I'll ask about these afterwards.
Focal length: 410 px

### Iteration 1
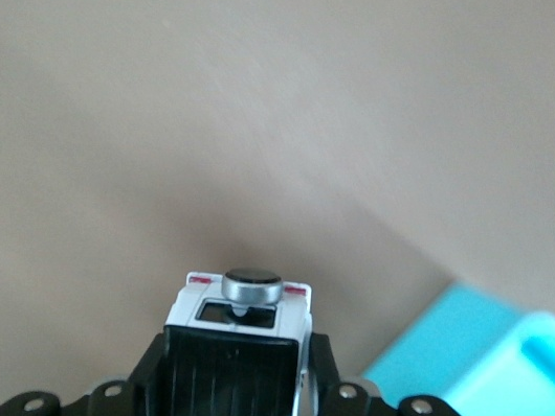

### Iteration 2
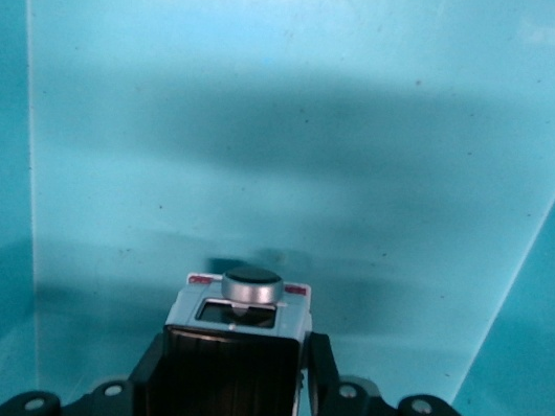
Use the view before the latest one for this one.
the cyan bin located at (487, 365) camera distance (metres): 0.23
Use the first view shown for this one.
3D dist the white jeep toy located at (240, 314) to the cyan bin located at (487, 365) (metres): 0.17
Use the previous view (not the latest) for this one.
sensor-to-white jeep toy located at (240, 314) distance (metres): 0.14
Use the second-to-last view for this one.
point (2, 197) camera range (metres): 0.32
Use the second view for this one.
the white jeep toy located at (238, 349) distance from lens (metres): 0.13
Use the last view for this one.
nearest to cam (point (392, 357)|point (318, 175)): point (318, 175)
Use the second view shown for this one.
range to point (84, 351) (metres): 0.20
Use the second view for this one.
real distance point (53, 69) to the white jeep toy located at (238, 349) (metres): 0.12
